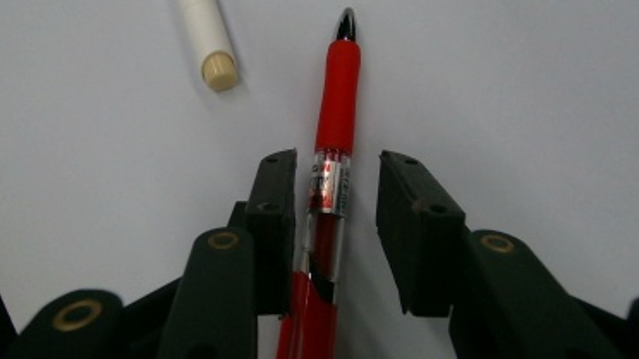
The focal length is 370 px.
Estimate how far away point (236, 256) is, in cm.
6.2
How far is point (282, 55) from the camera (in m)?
0.132
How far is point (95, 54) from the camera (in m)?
0.131
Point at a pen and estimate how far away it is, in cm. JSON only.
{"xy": [213, 54], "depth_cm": 12.1}
